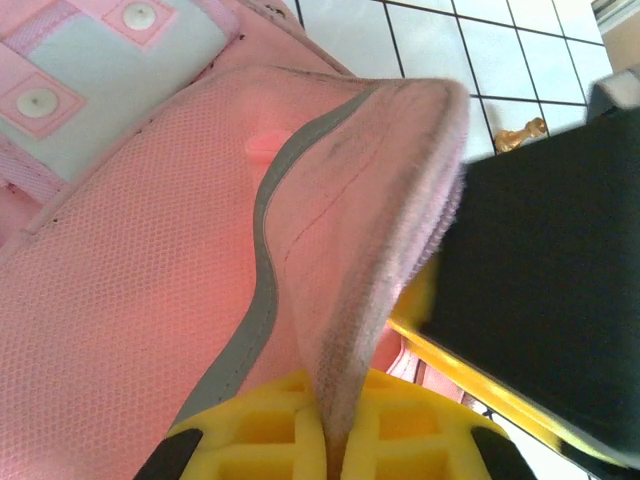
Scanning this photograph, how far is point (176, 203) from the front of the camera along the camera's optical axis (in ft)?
0.643

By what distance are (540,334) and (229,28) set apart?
236 mm

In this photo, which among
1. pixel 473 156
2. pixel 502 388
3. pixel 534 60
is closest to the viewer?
pixel 502 388

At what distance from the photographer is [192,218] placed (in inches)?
7.73

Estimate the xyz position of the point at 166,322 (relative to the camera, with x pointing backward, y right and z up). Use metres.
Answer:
(-0.182, -0.070, -0.037)

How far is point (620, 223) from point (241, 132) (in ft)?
0.593

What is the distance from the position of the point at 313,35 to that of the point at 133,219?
24.7 cm

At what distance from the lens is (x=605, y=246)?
0.207 feet

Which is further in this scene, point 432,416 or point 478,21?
point 478,21

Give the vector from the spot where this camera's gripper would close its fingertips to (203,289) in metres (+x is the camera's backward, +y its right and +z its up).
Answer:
(-0.096, -0.056, 0.012)

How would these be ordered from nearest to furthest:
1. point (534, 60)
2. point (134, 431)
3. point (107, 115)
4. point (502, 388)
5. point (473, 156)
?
1. point (502, 388)
2. point (134, 431)
3. point (107, 115)
4. point (473, 156)
5. point (534, 60)

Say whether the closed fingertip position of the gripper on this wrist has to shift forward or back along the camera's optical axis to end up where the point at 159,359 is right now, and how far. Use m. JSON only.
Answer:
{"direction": "forward", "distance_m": 0.083}

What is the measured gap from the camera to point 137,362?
17.4 cm

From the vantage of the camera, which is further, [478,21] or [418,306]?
[478,21]

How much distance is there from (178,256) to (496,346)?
0.521 feet

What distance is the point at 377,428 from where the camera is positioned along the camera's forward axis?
0.066 metres

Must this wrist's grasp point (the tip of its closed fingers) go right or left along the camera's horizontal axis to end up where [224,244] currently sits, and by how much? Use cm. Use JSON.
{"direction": "left", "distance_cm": 4.8}

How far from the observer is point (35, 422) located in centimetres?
16.0

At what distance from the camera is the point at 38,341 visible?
17.0 cm

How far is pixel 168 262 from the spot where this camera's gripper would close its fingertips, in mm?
122

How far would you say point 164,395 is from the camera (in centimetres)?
17.2

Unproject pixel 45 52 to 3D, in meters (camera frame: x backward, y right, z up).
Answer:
(-0.201, -0.140, 0.097)

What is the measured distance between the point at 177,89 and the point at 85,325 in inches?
5.20

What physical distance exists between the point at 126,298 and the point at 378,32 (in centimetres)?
33.8

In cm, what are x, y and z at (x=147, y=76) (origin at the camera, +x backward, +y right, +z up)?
(-21.6, -9.4, 9.1)

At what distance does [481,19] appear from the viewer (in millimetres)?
458

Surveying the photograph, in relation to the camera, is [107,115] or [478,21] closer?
[107,115]
